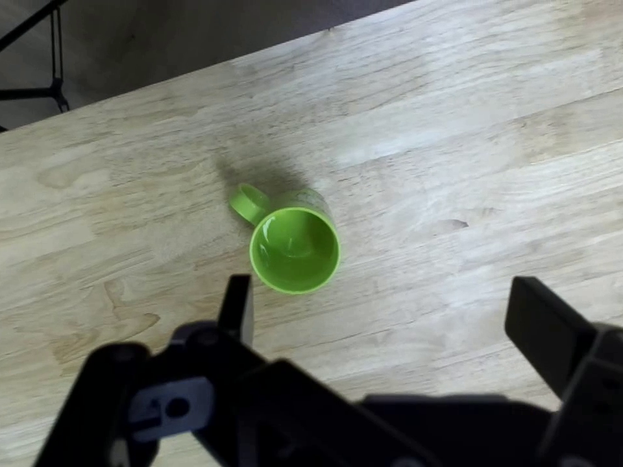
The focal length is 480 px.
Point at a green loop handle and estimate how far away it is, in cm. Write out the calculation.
Position in the image: (249, 202)
Endpoints: (234, 192), (266, 214)
Span in the image = √((266 − 234)² + (214 − 192)²) = 39 px
Actual span ≈ 3.7 cm
Distance = focal length × actual span / span in the image = 480 × 3.7 / 39 = 45.5 cm
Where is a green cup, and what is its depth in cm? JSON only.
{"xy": [295, 247], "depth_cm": 53.5}
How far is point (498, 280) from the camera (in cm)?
55.2
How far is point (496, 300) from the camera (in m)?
0.560
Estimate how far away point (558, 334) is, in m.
0.131
